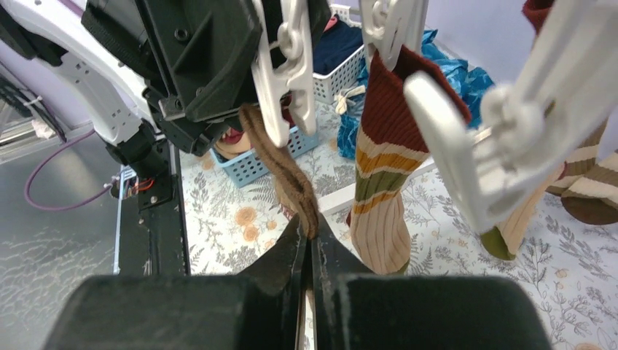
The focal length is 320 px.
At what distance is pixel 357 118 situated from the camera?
2.179ft

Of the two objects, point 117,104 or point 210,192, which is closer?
point 117,104

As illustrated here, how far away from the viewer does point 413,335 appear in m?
0.030

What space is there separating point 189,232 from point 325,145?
0.317 m

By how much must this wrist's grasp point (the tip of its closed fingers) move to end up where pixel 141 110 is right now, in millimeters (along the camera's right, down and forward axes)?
(-166, -85, 156)

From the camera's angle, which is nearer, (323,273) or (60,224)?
(323,273)

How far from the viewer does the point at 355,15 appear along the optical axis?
0.839 metres

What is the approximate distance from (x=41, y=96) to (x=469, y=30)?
42.07 inches

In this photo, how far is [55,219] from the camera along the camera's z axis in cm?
66.4

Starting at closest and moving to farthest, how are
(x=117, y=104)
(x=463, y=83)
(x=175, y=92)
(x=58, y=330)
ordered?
(x=58, y=330) < (x=175, y=92) < (x=117, y=104) < (x=463, y=83)

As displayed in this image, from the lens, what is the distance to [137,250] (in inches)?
22.76

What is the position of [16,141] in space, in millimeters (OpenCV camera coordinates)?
(-833, -106, 879)

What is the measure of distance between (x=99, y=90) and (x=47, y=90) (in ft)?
1.545

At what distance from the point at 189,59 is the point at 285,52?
53 millimetres

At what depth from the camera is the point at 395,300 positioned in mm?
32

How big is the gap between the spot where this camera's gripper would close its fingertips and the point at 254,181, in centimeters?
50.0

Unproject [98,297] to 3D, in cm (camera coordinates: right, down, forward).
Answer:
(-2.3, 1.2, 3.3)

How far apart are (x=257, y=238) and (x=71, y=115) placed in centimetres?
69.2

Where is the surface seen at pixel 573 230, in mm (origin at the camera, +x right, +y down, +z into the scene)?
(394, 77, 469)

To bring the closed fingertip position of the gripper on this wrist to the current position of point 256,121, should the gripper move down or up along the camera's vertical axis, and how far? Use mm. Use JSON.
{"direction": "up", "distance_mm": 41}

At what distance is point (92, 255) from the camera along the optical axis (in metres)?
0.588

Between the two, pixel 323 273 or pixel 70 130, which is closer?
pixel 323 273

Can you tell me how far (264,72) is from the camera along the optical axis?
0.109 metres

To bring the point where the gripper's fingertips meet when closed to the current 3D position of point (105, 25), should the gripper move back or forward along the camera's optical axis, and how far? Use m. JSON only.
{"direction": "forward", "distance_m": 0.068}

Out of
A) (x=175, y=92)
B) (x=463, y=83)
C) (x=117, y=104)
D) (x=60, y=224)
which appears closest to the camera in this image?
(x=175, y=92)

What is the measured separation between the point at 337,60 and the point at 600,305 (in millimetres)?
625

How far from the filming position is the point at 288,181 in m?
0.111
